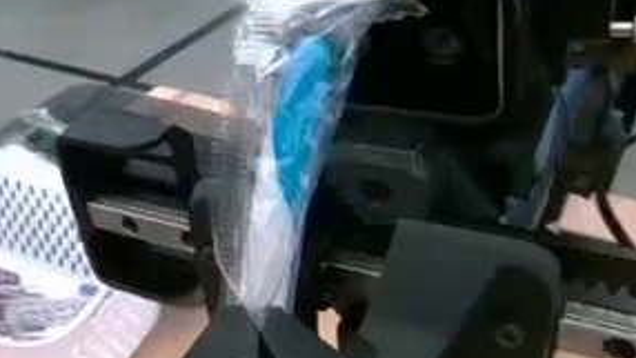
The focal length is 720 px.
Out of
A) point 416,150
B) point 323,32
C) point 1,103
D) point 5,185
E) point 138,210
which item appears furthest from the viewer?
point 1,103

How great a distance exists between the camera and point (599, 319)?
0.507ft

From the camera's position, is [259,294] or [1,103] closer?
[259,294]

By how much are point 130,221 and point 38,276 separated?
1.055 ft

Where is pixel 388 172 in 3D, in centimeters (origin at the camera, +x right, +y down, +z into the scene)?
(1.4, -0.1, 16.2)

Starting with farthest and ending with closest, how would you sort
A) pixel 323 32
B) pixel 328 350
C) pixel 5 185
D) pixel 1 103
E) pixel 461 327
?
pixel 1 103
pixel 5 185
pixel 461 327
pixel 323 32
pixel 328 350

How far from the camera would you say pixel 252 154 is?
0.110m

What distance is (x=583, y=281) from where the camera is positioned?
160mm

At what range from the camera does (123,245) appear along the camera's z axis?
0.215 meters

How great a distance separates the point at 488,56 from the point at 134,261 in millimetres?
119

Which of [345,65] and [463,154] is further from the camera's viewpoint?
[463,154]

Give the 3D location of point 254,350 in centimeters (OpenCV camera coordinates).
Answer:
(-0.8, 2.1, 8.8)

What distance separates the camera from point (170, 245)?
193 mm

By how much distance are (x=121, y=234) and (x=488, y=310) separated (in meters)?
0.116

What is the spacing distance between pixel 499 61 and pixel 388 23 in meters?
0.024

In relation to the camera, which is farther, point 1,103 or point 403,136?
point 1,103

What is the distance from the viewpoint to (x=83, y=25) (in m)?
3.328

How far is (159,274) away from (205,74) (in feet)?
9.357

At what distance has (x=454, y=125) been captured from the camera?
169mm

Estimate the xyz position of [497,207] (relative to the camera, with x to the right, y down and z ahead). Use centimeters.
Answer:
(3.9, 0.7, 17.3)

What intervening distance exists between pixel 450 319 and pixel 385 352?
0.013m

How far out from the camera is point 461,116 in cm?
16.9

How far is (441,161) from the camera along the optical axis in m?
0.166
